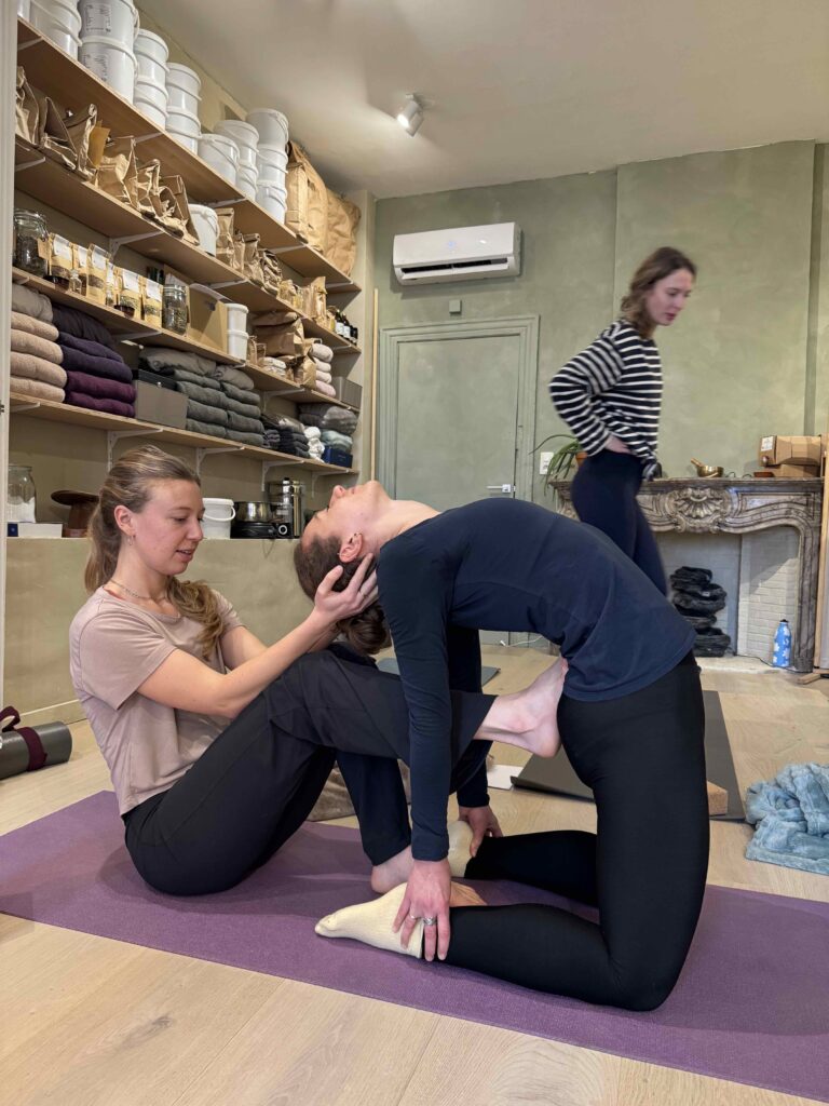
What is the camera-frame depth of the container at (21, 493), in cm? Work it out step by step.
Opposite edges: (21, 465), (21, 523)
True size across the line of sight ≈ 20.2 cm
Size in the image = 523 - 465 = 58 px
Focal length ≈ 770 px
Distance = focal length * true size / size in the image = 770 * 20.2 / 58 = 268.2 cm
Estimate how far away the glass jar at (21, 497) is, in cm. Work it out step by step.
Opposite edges: (21, 465), (21, 523)
True size across the line of sight ≈ 20.2 cm
Size in the image = 523 - 465 = 58 px
Distance = focal length * true size / size in the image = 770 * 20.2 / 58 = 268.2 cm
